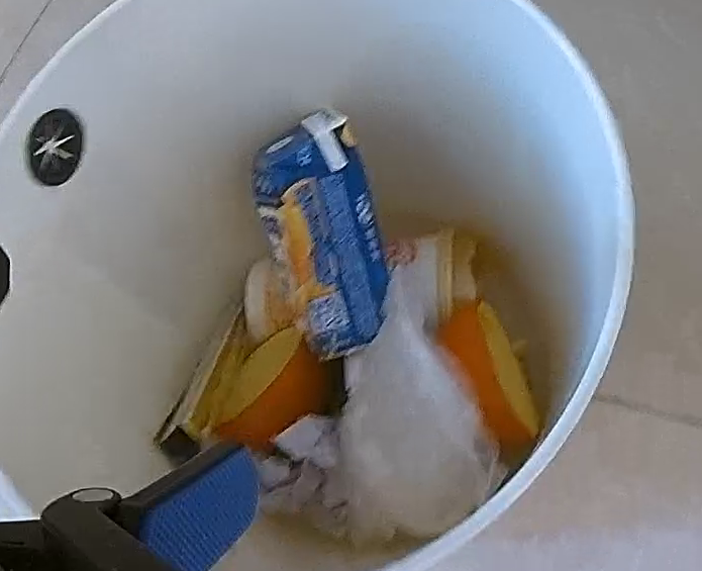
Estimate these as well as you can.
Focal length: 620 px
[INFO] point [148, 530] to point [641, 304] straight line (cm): 26.1
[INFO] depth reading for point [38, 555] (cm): 8.3
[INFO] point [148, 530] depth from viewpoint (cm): 9.5
